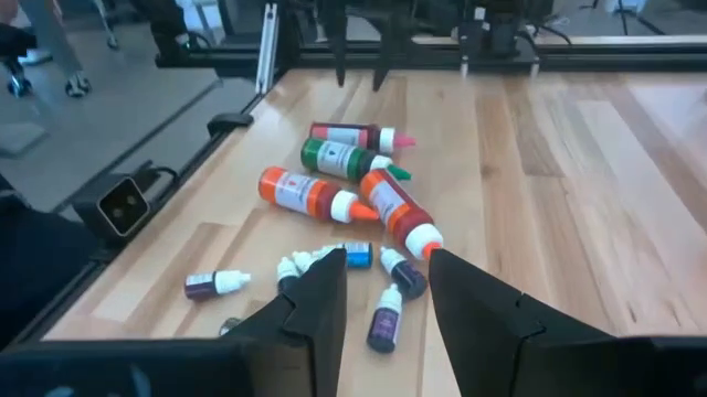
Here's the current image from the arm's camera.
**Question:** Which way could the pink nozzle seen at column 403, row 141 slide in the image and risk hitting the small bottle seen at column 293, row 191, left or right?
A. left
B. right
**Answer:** A

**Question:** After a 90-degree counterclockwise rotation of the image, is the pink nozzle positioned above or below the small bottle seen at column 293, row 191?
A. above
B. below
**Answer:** A

